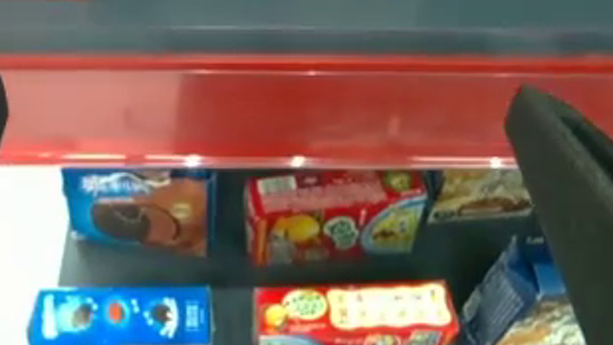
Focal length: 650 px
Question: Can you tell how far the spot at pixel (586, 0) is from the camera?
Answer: Roughly 21.6cm.

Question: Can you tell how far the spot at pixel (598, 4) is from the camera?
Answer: Roughly 21.5cm.

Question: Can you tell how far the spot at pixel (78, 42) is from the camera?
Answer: Roughly 19.0cm.

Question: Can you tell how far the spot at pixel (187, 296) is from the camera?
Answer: Roughly 47.0cm.

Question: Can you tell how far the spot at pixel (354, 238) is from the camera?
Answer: Roughly 57.7cm.

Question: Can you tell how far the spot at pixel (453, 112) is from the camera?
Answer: Roughly 21.0cm.

